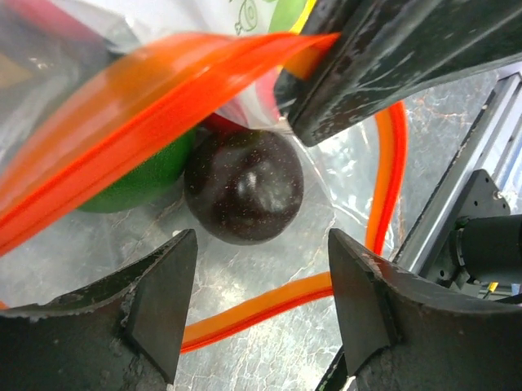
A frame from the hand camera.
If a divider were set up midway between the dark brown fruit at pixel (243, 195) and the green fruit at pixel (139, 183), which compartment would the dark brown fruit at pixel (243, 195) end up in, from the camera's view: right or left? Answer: right
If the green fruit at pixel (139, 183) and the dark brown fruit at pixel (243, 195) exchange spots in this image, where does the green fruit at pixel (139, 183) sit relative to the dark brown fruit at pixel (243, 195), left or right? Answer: right
